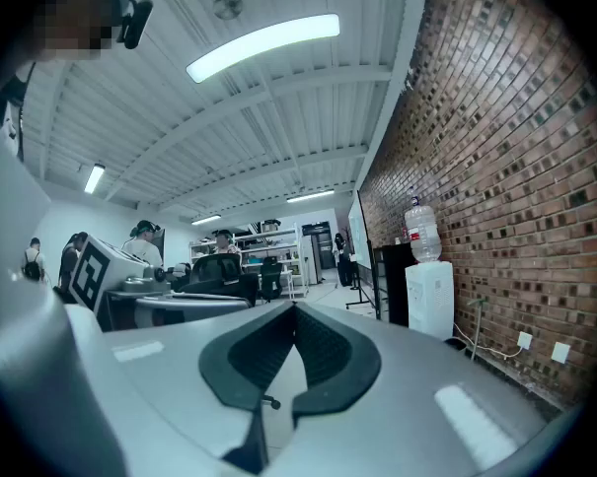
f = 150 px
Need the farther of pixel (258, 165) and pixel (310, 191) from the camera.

pixel (310, 191)

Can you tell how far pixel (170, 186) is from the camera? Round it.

2.5 m

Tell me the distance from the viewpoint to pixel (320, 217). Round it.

4.6 m

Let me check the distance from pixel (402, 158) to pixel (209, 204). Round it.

4.5 m

